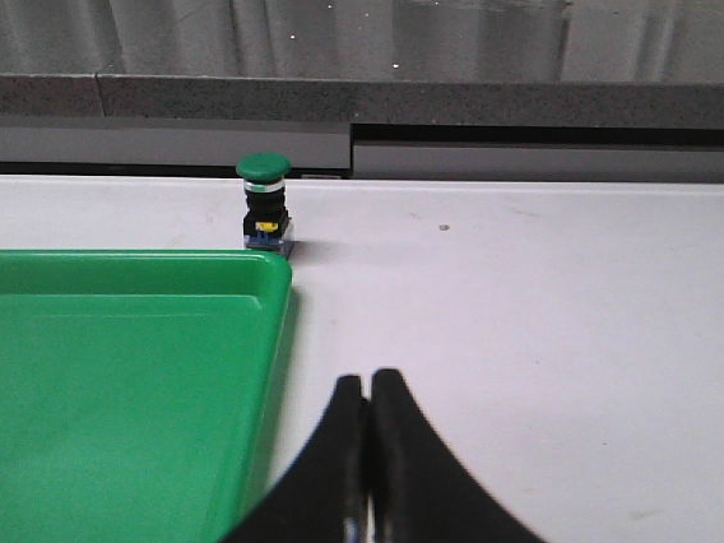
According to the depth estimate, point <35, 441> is 32.7 cm from the camera.
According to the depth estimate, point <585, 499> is 30.0 cm from the camera.
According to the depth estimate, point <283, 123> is 57.6 cm from the camera.
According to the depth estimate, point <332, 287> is 44.5 cm from the camera.
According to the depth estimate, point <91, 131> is 58.9 cm from the camera.
